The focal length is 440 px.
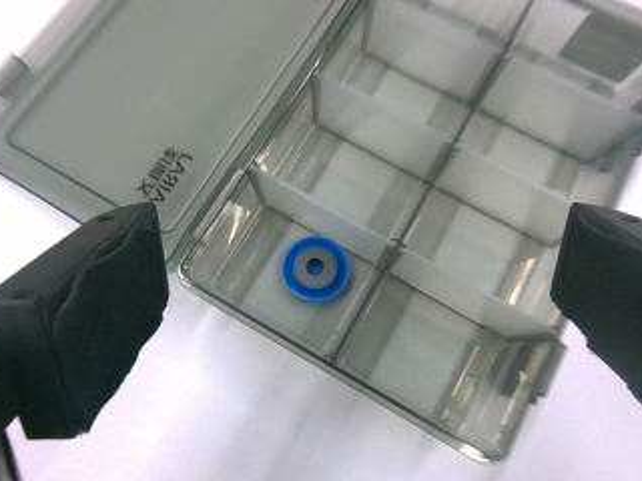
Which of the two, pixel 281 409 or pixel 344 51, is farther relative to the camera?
pixel 344 51

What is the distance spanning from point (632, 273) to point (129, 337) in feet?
0.292

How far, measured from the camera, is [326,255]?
19.5cm

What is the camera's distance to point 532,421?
0.600 feet

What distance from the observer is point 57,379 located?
0.063 m

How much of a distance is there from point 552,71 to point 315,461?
0.736ft

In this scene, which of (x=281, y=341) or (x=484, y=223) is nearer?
(x=281, y=341)

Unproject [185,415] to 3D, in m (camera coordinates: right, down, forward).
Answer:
(-0.057, 0.075, 0.185)

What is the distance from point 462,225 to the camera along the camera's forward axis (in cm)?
20.5

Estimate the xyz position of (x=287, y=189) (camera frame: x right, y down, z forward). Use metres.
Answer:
(-0.013, -0.020, 0.169)

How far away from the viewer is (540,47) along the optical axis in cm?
22.2

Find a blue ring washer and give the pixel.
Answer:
(317, 269)

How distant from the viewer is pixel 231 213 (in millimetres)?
204

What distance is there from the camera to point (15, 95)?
219mm

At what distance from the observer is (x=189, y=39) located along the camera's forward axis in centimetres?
22.8

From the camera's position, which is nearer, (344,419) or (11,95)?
(344,419)

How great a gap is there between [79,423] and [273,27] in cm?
21.1

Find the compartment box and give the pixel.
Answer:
(426,249)

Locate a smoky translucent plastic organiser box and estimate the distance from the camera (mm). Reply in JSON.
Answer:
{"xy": [468, 189], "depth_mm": 196}

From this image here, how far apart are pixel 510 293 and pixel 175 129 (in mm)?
174
